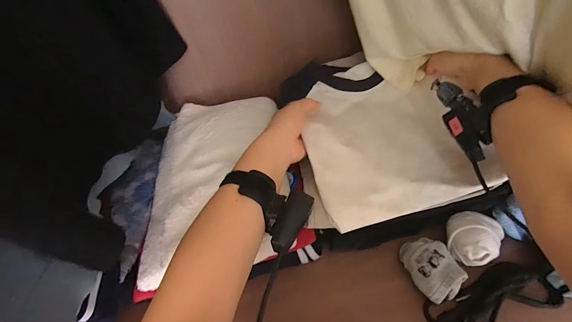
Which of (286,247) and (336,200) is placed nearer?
(286,247)

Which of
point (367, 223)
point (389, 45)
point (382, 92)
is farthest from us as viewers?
point (382, 92)

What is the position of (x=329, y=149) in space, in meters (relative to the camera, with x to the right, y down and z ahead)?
(0.063, -0.016, 0.411)

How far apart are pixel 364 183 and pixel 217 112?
0.309 m

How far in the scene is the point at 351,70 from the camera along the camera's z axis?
504mm

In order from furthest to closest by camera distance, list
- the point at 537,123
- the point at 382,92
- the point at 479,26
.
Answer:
the point at 382,92 > the point at 479,26 > the point at 537,123

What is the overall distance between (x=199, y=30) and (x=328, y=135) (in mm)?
312

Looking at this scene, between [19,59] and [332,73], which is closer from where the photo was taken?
[19,59]

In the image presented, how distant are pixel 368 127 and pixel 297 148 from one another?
144 mm

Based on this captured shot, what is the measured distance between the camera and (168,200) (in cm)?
44.8

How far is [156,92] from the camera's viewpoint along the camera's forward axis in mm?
464

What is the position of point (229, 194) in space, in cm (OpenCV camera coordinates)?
(-5.8, 3.4, 29.1)

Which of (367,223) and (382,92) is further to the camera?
(382,92)

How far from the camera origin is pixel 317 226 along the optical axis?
37.7 cm

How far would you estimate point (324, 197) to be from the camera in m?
0.391

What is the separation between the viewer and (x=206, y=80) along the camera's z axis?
0.560 metres

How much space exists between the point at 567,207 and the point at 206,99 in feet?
1.816

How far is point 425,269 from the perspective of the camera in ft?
1.139

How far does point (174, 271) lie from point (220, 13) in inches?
18.05

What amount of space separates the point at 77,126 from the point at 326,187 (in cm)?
32.4

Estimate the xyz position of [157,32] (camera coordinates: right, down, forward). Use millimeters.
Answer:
(-208, -208, 456)

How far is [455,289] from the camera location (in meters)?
0.338

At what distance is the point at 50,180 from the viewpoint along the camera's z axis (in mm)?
296
